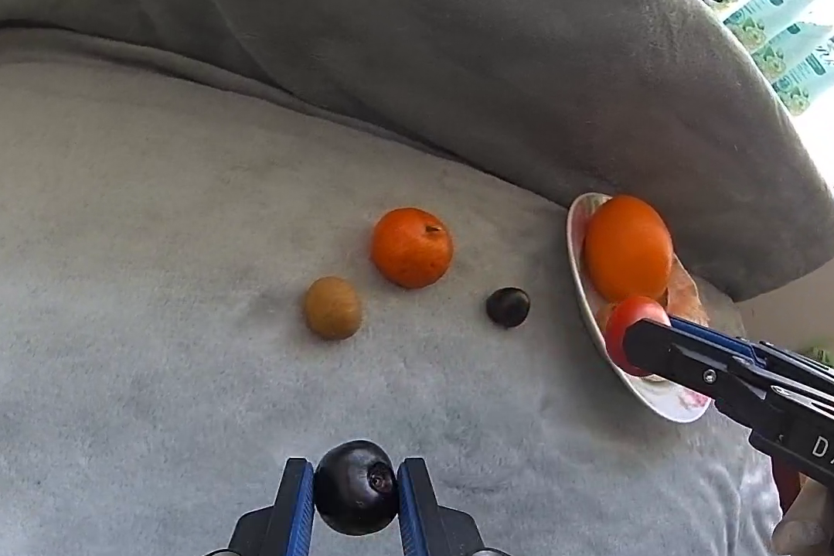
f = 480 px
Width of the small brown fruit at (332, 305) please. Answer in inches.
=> 1.0 in
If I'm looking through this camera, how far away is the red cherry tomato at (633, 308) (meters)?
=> 0.168 m
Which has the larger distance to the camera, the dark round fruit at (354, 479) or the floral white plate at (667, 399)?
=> The floral white plate
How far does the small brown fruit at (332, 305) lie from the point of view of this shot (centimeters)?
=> 20.0 cm
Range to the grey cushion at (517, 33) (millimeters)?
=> 195 mm
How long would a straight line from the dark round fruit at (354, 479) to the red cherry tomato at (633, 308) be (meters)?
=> 0.134 m
